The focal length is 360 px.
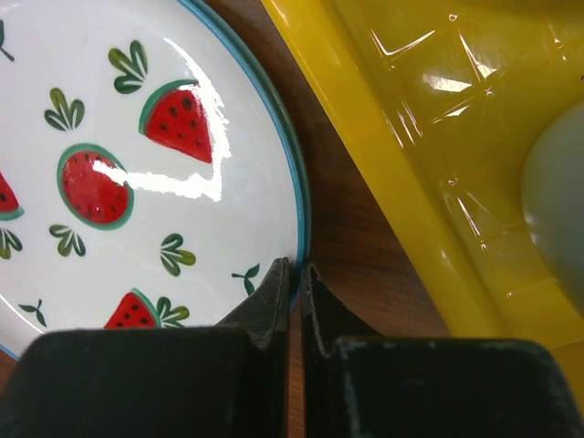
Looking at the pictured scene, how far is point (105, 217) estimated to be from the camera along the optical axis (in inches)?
7.12

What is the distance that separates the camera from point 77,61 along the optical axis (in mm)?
154

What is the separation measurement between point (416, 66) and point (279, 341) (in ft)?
0.384

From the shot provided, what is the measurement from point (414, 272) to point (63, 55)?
7.22 inches

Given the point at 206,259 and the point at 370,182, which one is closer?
the point at 370,182

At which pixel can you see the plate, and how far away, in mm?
[137,164], 166 mm

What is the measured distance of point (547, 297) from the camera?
0.502 feet

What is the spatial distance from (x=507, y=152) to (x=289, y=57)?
0.310 ft

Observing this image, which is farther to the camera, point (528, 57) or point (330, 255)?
point (330, 255)

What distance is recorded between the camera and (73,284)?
0.199m

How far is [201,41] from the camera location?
13.8cm

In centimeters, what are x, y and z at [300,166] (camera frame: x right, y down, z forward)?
(0.1, -2.4, 14.6)

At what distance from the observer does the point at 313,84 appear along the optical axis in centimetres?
8.9

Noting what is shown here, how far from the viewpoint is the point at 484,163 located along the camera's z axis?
141mm

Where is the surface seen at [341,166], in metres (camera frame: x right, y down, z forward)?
(0.018, -0.025, 0.156)

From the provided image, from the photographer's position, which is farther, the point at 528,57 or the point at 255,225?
the point at 255,225

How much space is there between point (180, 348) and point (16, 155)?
0.660 feet

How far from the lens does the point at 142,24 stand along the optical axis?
141 millimetres
